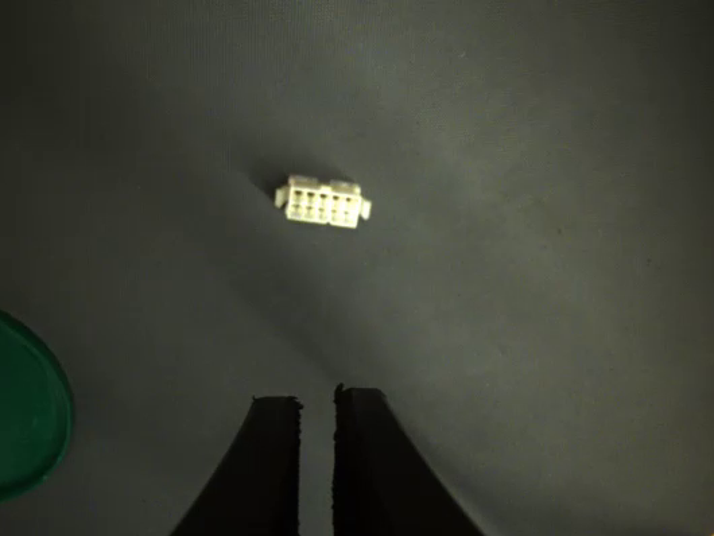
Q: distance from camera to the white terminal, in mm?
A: 259
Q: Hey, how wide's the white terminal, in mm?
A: 13
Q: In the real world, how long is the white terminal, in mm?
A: 31
